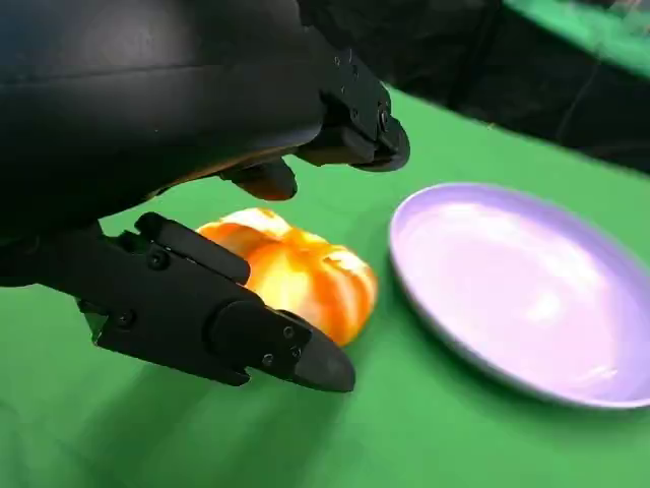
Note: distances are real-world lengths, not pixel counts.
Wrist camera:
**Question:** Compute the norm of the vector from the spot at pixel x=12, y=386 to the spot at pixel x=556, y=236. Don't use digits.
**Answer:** three hundred sixty-eight millimetres

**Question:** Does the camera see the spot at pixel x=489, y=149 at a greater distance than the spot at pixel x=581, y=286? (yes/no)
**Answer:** yes

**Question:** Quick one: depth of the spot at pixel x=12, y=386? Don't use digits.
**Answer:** one hundred seventy-three millimetres

